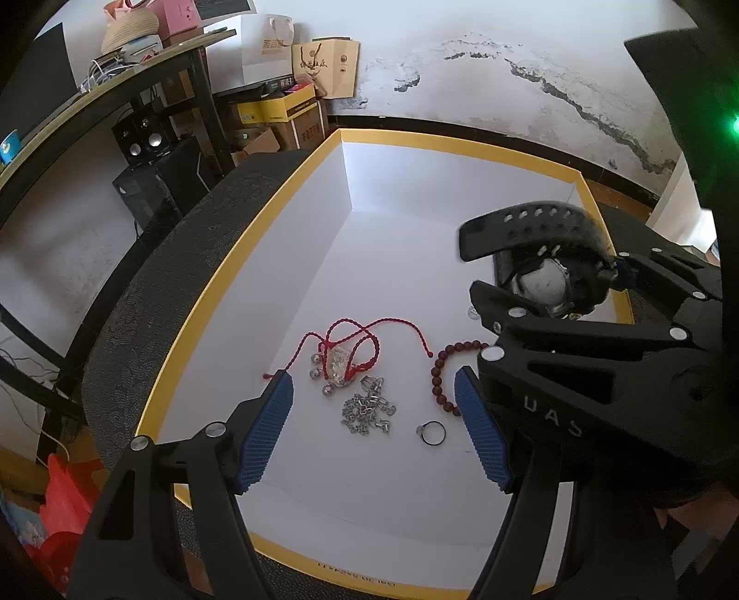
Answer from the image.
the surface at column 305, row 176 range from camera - 8.3 in
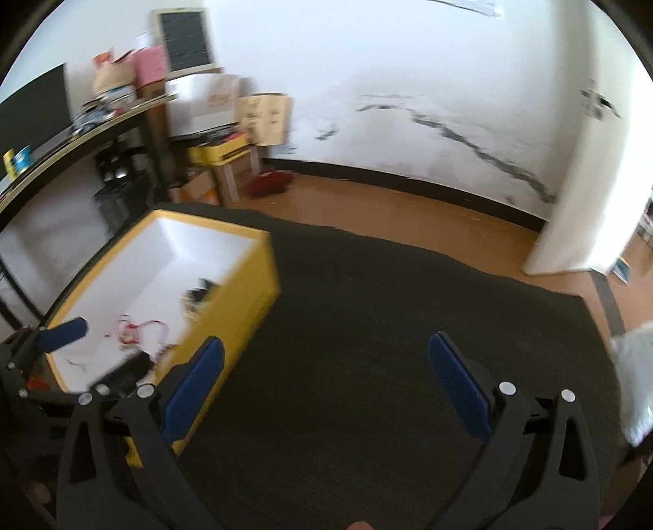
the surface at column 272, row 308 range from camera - 13.8 in
